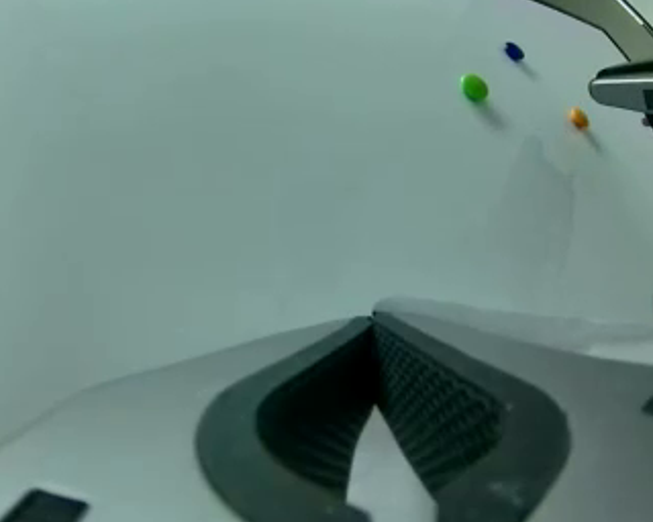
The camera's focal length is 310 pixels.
The photo places the point at (337, 353) at a depth of 102 mm.
The point at (184, 310) appears at a camera distance of 158 mm.
Seen from the camera, the point at (400, 280) lies at a depth of 182 mm.
